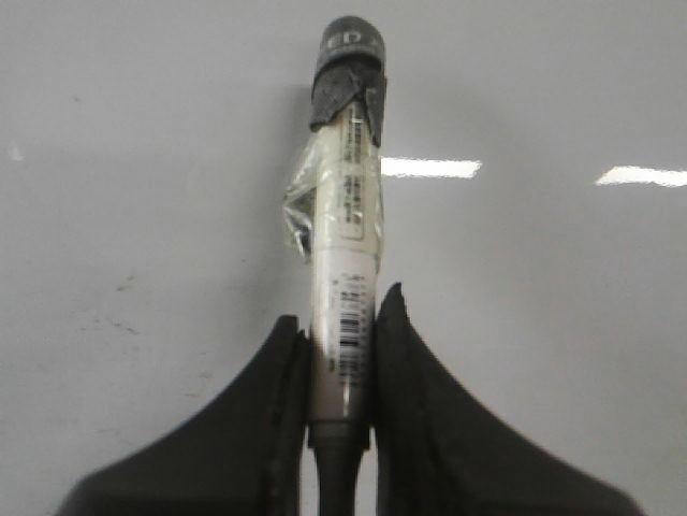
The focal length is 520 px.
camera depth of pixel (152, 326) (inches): 6.9
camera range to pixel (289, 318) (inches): 4.7
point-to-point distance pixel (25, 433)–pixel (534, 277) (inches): 7.2
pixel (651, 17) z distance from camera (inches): 7.7
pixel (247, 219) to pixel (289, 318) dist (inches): 2.7
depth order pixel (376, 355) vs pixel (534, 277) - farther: pixel (534, 277)
